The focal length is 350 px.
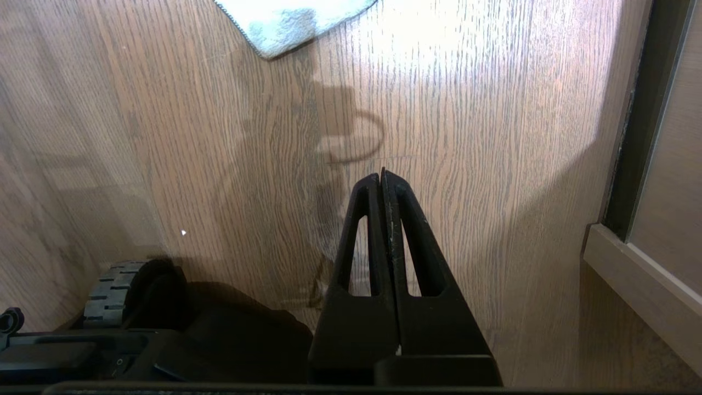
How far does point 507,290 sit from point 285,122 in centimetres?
42.2

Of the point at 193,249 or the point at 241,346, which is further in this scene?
the point at 193,249

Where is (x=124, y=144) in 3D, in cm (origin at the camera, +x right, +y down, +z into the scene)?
(-29.6, -6.5, 46.3)

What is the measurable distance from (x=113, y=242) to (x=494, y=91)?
0.57 meters

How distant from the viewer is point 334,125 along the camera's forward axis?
1.469 feet

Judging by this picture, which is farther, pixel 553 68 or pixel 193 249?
pixel 193 249

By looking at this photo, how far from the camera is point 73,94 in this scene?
438 millimetres

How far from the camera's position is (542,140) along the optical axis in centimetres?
44.8

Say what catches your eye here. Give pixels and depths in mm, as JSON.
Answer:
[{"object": "cloth", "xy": [290, 21], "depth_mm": 377}, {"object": "ledge", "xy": [637, 286], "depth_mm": 415}]

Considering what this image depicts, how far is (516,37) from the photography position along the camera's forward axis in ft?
1.32

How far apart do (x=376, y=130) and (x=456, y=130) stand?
0.10 metres

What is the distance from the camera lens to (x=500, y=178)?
47.1 centimetres

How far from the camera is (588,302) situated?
0.56 m

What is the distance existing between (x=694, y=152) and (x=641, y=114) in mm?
82

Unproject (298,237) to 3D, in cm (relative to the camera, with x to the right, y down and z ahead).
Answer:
(-7.5, 6.4, 51.4)

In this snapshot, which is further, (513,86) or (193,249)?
(193,249)

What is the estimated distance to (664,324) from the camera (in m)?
0.38

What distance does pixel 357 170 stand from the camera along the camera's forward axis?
1.544 feet
